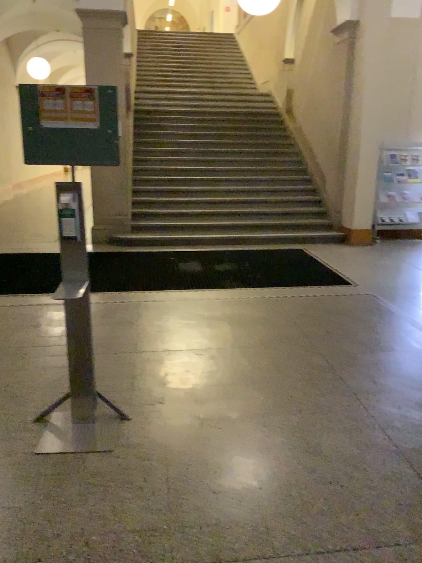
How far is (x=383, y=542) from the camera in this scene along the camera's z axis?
2003 millimetres

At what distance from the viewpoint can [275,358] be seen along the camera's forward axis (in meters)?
3.68

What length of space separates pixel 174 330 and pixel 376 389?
5.62ft

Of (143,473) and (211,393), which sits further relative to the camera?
(211,393)

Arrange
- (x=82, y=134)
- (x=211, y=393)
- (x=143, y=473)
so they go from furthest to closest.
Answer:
(x=211, y=393) > (x=82, y=134) > (x=143, y=473)

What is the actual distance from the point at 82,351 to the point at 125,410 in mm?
446

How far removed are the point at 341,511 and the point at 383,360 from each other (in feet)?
5.48

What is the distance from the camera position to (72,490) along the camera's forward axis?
2281mm

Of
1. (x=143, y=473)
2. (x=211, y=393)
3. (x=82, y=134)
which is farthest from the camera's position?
(x=211, y=393)

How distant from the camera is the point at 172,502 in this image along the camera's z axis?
2.21 meters

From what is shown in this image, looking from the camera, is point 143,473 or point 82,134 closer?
point 143,473

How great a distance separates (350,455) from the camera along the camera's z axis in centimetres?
255

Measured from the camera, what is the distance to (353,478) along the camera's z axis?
237cm

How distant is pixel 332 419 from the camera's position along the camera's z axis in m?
2.86

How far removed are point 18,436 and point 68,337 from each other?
22.5 inches

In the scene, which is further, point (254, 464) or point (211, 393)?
point (211, 393)

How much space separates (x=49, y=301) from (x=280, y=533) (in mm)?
3534

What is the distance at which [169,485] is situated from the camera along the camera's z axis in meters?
2.31

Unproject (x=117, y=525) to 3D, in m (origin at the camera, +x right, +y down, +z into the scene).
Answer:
(-0.38, 1.00, 2.08)

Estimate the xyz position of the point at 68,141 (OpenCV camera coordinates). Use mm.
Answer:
(-750, -733, 2613)

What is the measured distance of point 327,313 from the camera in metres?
4.59

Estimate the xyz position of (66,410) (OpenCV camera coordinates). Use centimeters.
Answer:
(-84, 75, 292)

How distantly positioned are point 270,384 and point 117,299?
218 cm
